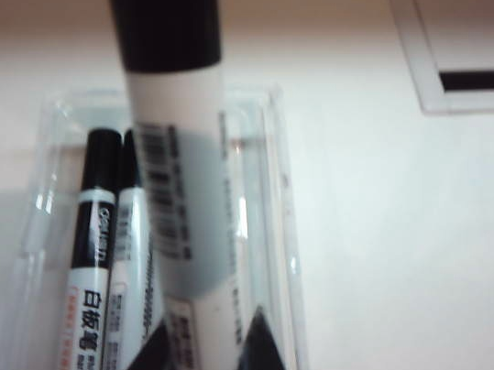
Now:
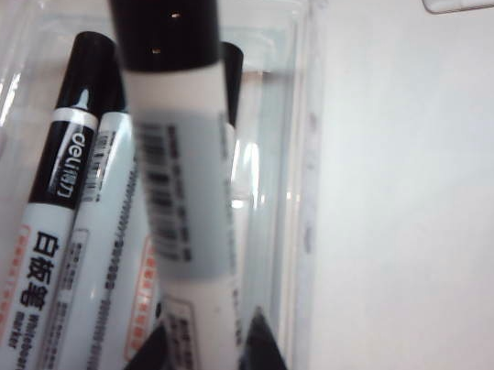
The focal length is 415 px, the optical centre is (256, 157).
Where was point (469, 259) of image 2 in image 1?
[447, 314]
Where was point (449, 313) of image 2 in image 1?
[430, 354]
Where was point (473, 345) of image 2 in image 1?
out of view
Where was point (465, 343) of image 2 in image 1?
out of view
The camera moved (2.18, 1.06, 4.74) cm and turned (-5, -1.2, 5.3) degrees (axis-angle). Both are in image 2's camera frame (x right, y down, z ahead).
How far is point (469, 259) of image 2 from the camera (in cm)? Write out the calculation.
Match in image 1: (447, 314)
Lens distortion: small
Without the rotation = (447, 314) rotated by (5, 1.2, -5.3) degrees = (464, 257)
Disparity in x = 464 - 469 = -5 px, too small to triangulate
Estimated depth ≈ 13.3 cm
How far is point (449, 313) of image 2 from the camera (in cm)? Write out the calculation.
Match in image 1: (430, 354)
Lens distortion: small
Without the rotation = (430, 354) rotated by (5, 1.2, -5.3) degrees = (449, 296)
Disparity in y = 296 - 313 = -17 px
Pixels from centre = 296 - 157 = 139 px
Depth = (focal length · move down - pixels from centre · move ahead) / disparity = (415 · 1.06 - 139 · 4.74) / (-17) = (439.9 - 658.86) / (-17) = -218.96 / (-17) = 12.9 cm
